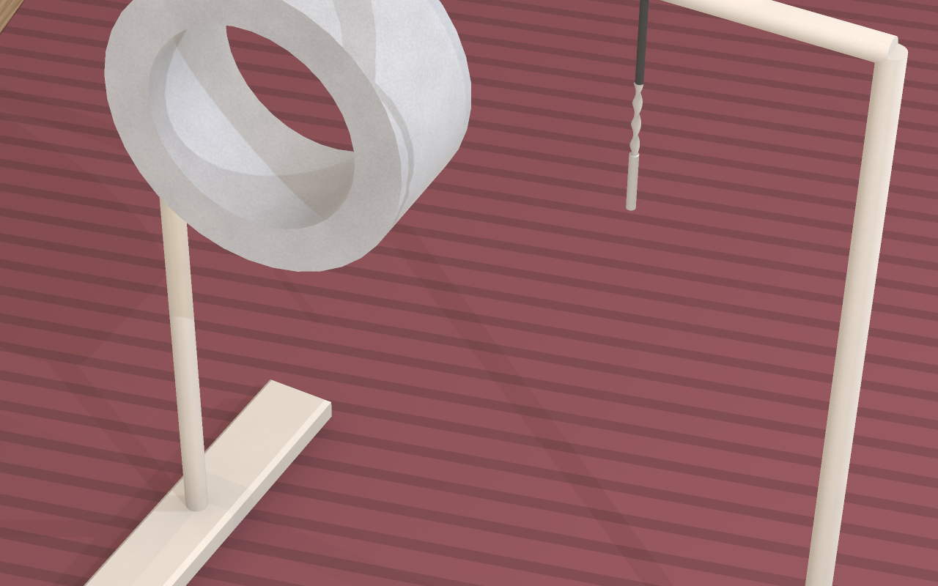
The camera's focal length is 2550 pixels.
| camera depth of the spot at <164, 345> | 44 inches |
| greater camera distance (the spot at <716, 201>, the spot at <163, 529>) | the spot at <716, 201> |
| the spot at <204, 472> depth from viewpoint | 40 inches |
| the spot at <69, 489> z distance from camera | 41 inches |
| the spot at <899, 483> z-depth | 42 inches |
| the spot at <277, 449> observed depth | 41 inches |
